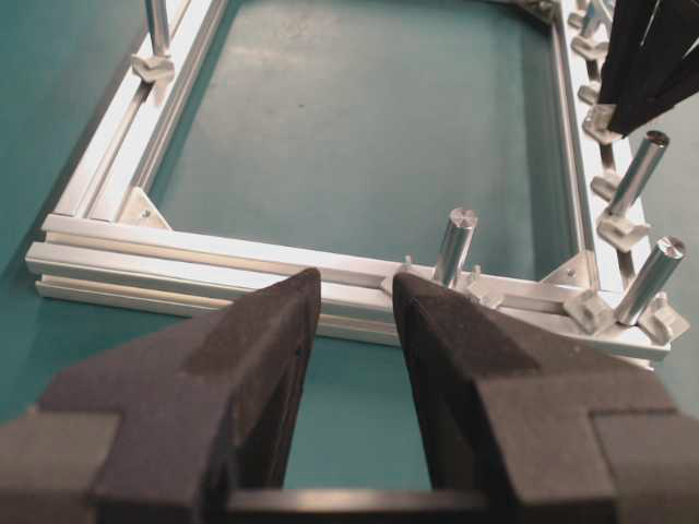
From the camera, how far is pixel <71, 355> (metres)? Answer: Roughly 0.324 m from the viewpoint.
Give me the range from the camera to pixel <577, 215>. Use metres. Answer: Roughly 0.387 m from the viewpoint.
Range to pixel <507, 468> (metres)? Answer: 0.064 m from the camera.
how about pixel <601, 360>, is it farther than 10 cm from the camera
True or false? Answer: False
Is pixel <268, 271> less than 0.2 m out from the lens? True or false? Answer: False
